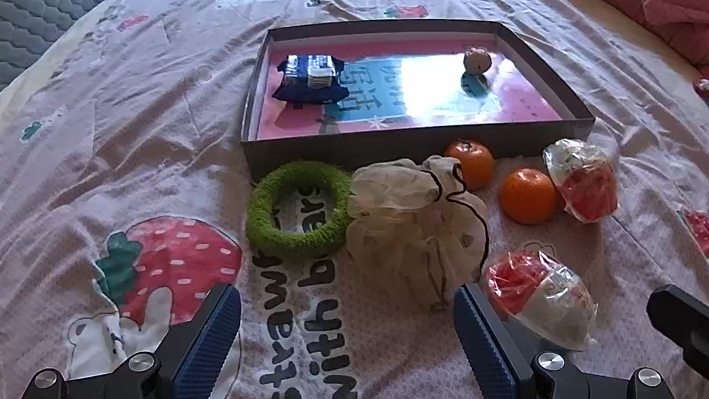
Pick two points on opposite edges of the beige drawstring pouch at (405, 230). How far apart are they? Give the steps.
True size ≈ 8.0 cm
Opposite edges: (348, 227), (487, 235)
Size in pixels = √((487 − 348)² + (235 − 227)²) = 139 px
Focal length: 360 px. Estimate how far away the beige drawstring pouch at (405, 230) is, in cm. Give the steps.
Distance from the camera = focal length × true size / size in pixels = 360 × 8.0 / 139 = 20.7 cm
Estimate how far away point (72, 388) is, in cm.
6.0
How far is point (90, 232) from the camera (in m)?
0.225
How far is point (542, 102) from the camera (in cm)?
32.9
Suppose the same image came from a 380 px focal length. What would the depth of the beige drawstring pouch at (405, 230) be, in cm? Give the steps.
Distance from the camera = focal length × true size / size in pixels = 380 × 8.0 / 139 = 21.9 cm
